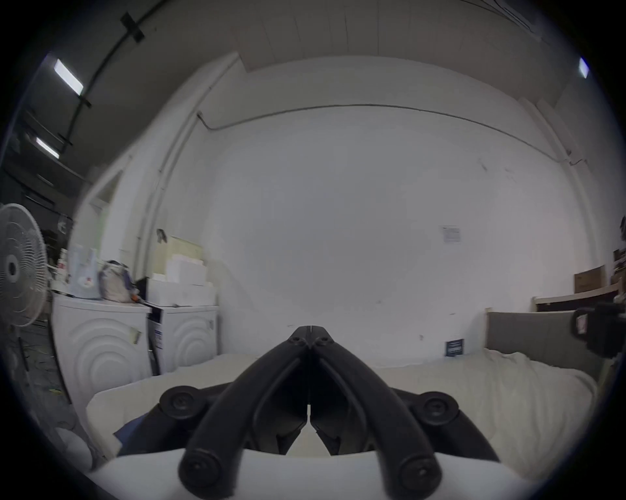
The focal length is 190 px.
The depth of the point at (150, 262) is 1.37 m.
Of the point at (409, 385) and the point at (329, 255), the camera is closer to the point at (409, 385).
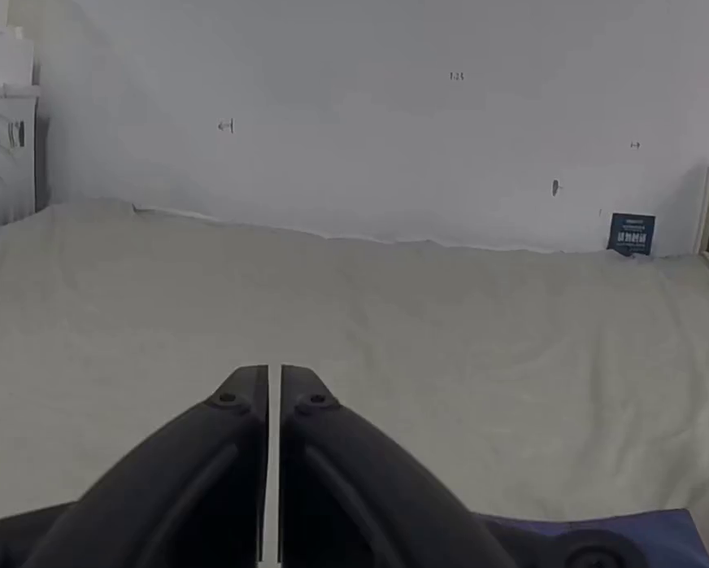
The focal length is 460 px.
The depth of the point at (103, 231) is 0.93 m.
